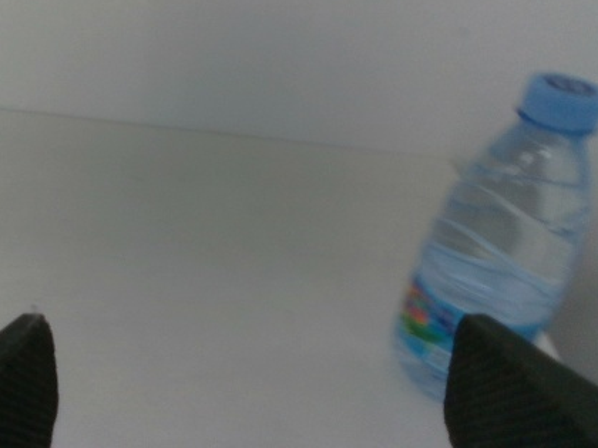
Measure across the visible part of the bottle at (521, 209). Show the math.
Real size: about 16.2 cm
Opposite edges: (434, 397), (582, 80)
Size in the image = sqrt((582 - 434)^2 + (397 - 80)^2) = 350 px
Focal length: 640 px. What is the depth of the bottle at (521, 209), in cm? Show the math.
Distance from the camera = focal length * real size / size in the image = 640 * 16.2 / 350 = 29.6 cm
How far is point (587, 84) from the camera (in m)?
0.268
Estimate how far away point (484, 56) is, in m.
0.529
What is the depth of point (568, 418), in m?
0.081
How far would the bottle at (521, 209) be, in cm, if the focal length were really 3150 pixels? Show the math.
Distance from the camera = focal length * real size / size in the image = 3150 * 16.2 / 350 = 145.8 cm
